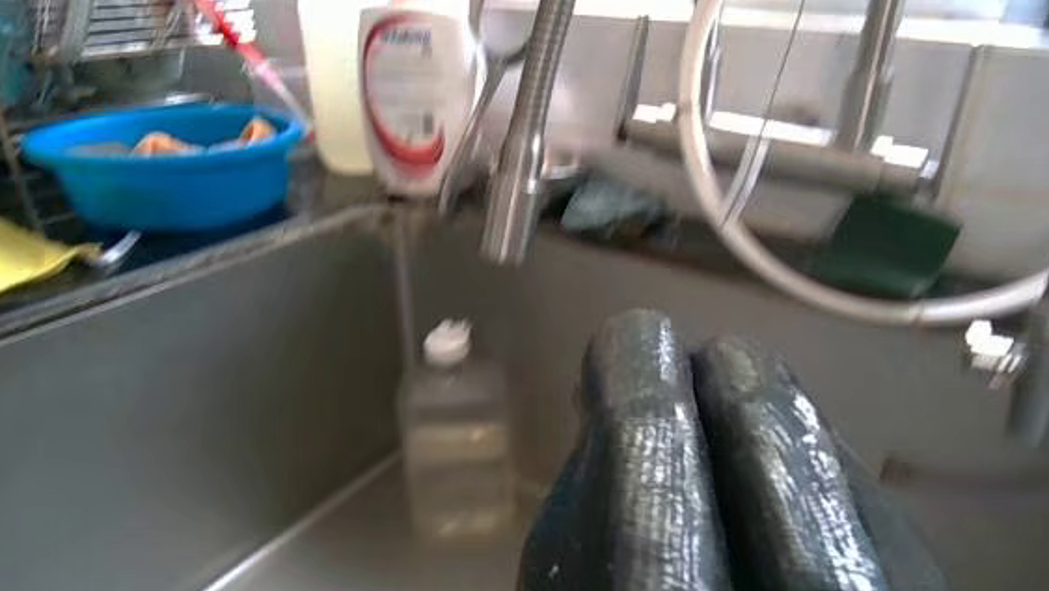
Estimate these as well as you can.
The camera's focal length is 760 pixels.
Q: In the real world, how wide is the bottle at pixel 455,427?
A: 0.074 metres
